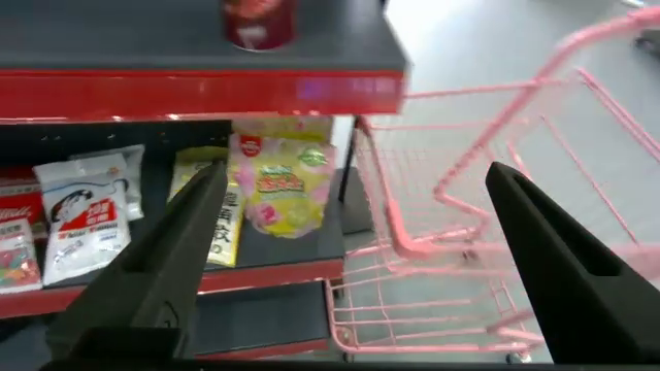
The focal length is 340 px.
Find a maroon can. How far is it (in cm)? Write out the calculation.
Position in the image: (260, 20)
Opposite edges: (225, 25), (294, 25)
Size in the image = 294 − 225 = 69 px
Actual size ≈ 5.7 cm
Depth = focal length × actual size / size in the image = 340 × 5.7 / 69 = 28.1 cm
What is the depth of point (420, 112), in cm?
174.2
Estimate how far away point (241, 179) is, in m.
0.557
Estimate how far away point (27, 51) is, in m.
0.257
